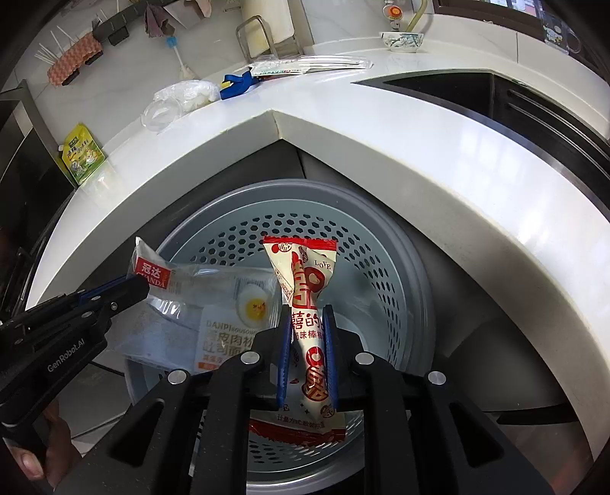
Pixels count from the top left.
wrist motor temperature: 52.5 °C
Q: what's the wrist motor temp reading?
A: 52.5 °C
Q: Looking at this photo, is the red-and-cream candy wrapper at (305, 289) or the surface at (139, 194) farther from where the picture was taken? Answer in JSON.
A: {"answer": "surface at (139, 194)"}
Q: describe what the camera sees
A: A black gripper holds a red-and-cream wrapper over a grey perforated basket with other packaging in it, below a curved-looking white counter.
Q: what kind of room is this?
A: It looks like a kitchen, with a white countertop and a dark sink.
